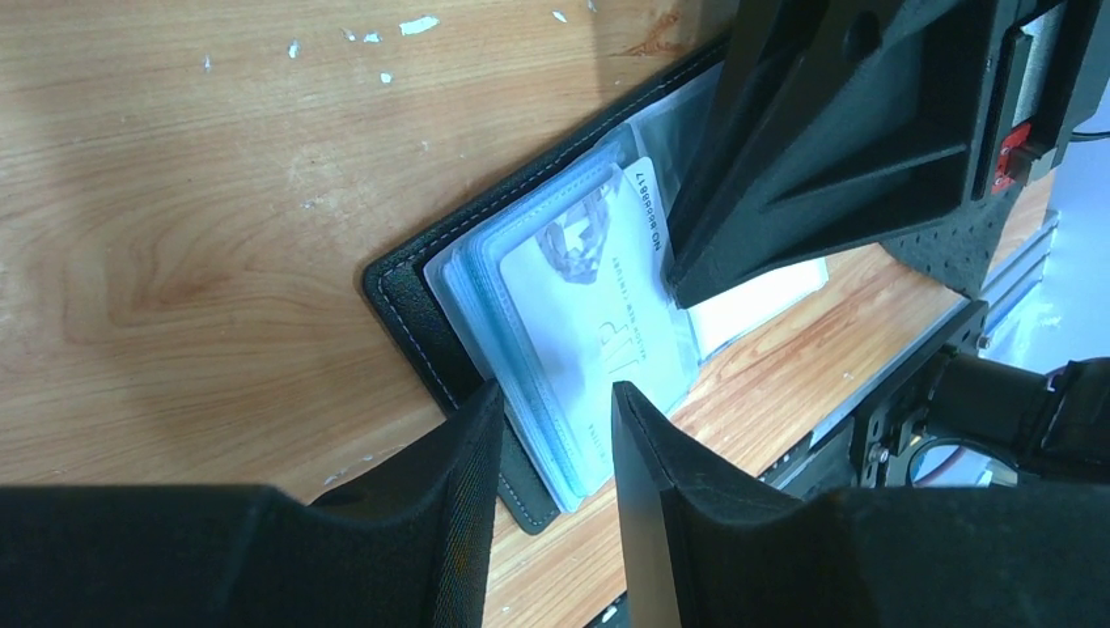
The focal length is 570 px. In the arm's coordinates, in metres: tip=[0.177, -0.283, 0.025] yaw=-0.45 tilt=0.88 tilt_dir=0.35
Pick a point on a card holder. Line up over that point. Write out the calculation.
Card holder: pixel (394, 287)
Spot straight below the gripper: (548, 382)
Error right in the picture ~ -0.039 m
Error up in the picture ~ 0.030 m
Picture right, in the arm's axes = (cos(yaw), sin(yaw)) = (cos(-0.45), sin(-0.45)) = (0.900, -0.435)
Picture up, in the arm's axes = (-sin(yaw), cos(yaw)) = (0.435, 0.900)
Move = error right * picture right + error up * picture up = -0.039 * (0.900, -0.435) + 0.030 * (0.435, 0.900) = (-0.022, 0.044) m
Target = tip + move = (0.177, -0.283) + (-0.022, 0.044) = (0.155, -0.239) m
Length of the move = sqrt((-0.022)**2 + 0.044**2) = 0.049 m
Lined up before moving (within 0.02 m)? 0.049 >= 0.02, so no
